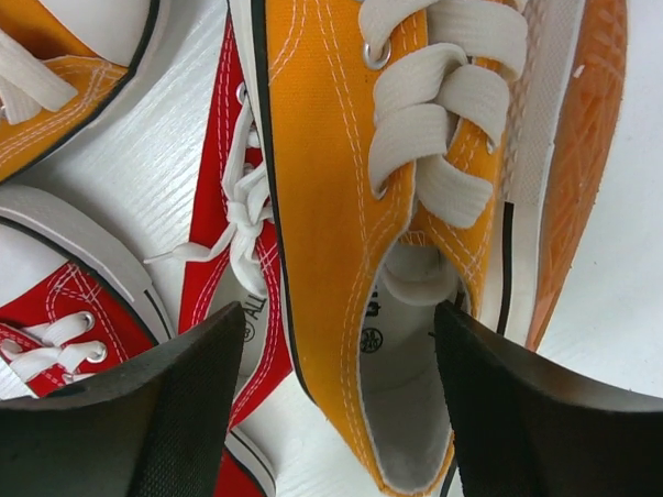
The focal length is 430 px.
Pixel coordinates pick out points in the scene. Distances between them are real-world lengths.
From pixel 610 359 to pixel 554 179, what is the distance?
163 mm

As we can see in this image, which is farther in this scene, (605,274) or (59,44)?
(605,274)

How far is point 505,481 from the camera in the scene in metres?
0.081

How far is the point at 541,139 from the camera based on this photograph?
130 mm

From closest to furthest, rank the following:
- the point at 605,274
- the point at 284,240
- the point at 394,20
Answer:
the point at 394,20 < the point at 284,240 < the point at 605,274

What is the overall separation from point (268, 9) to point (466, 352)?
0.104 m

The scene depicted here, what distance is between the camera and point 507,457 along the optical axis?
0.080 m

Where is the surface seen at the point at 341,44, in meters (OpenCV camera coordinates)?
(0.002, -0.051, 0.109)

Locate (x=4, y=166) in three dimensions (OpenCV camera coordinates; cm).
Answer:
(-13.6, -3.4, 18.1)

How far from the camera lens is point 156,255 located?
238 mm

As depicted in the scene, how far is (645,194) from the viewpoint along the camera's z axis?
20.9 cm

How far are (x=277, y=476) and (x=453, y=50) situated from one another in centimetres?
28.6

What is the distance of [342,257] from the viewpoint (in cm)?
12.5

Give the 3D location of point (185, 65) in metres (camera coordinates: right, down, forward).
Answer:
(-0.069, -0.086, 0.203)

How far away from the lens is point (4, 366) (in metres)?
0.272

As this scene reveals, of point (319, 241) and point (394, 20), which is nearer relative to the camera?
point (394, 20)

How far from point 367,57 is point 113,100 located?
134 millimetres

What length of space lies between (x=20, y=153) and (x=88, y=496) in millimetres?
168

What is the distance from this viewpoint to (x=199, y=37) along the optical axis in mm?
199

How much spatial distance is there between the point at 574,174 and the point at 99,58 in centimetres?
18.0

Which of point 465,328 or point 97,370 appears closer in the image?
point 465,328

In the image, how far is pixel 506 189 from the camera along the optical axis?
139 millimetres

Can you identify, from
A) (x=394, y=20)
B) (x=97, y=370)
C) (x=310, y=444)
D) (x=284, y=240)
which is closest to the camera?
(x=394, y=20)
